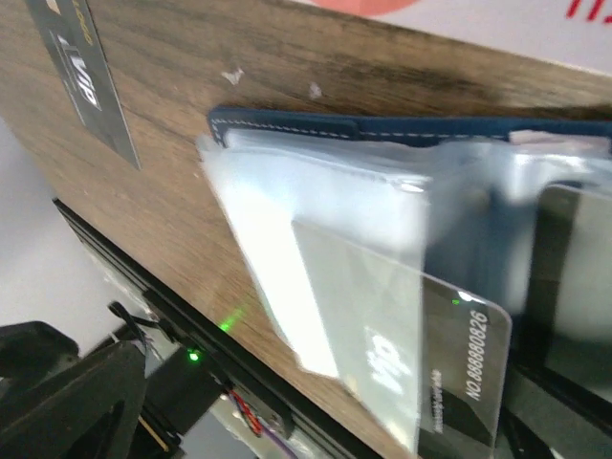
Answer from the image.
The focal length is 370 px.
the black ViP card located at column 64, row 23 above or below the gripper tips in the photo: above
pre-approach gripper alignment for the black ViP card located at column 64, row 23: 4 in left / 3 in up
